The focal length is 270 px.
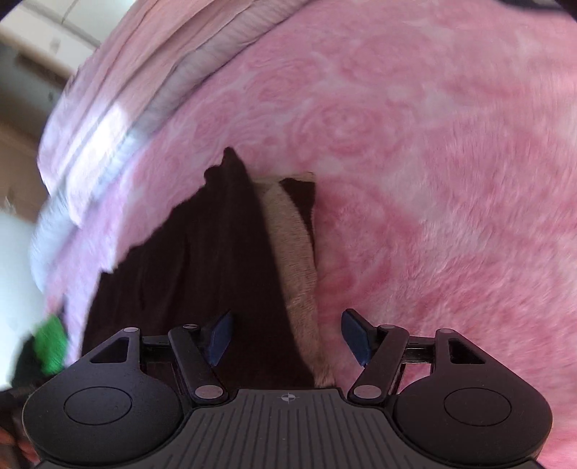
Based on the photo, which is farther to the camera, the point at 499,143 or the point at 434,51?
the point at 434,51

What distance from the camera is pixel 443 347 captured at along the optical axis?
72mm

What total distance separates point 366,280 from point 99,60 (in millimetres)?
613

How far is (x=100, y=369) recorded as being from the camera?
5.9 cm

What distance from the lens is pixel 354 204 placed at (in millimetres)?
172

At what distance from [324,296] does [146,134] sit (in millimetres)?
575

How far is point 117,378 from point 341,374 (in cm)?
10.4

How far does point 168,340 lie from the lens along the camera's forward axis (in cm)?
8.2

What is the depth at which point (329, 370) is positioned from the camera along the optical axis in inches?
4.91

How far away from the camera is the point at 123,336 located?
0.250 ft

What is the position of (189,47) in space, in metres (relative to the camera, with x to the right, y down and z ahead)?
(-0.178, -0.392, 0.386)

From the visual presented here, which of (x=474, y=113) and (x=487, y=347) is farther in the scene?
(x=474, y=113)

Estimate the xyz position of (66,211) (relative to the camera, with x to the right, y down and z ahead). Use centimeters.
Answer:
(-65.5, -11.7, 61.9)

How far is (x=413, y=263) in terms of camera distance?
5.36 inches

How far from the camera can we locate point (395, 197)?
15.6 centimetres

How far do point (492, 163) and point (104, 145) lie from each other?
692 mm

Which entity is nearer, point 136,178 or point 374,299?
point 374,299
